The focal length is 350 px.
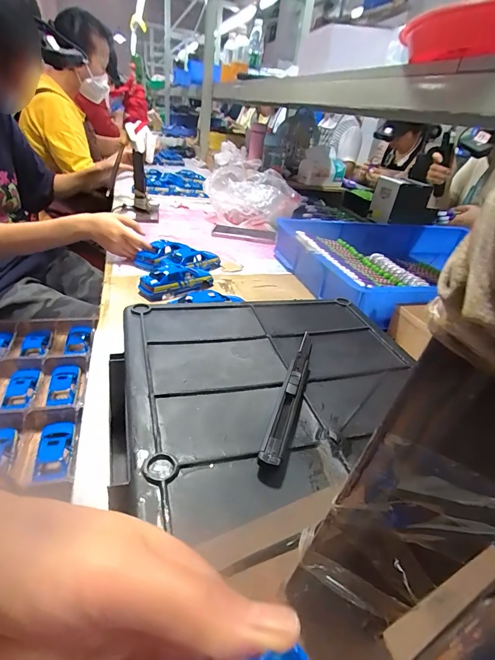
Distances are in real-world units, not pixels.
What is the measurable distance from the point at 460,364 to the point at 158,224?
94.7 centimetres

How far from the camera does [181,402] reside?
26.7cm

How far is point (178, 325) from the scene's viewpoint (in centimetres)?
35.5

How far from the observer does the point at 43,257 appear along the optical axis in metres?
1.036

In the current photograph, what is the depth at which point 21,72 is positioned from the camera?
0.737 metres

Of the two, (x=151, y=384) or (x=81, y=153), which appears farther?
(x=81, y=153)

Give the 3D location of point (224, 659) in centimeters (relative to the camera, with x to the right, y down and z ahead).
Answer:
(-0.6, 8.7, 9.3)

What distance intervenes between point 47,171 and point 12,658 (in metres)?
1.251

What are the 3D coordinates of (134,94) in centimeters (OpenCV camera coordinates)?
(-26.9, -56.3, 84.0)

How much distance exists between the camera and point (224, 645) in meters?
0.095

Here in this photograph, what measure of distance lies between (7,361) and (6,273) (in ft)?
1.088

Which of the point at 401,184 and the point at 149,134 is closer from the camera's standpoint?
the point at 149,134

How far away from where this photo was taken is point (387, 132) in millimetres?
1832

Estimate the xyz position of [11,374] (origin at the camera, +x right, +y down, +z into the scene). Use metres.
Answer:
(-0.477, 0.090, 0.712)

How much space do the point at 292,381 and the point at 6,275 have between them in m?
0.938

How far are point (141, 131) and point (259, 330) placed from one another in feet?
2.509

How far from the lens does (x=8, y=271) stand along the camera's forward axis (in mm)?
929

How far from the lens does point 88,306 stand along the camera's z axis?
0.973m

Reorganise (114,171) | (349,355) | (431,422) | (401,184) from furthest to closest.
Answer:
(401,184) → (114,171) → (349,355) → (431,422)

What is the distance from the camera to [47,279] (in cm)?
104.6

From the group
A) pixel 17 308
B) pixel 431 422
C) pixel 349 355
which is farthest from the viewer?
pixel 17 308

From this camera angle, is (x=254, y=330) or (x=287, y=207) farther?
(x=287, y=207)

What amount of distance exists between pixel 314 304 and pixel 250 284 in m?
0.269
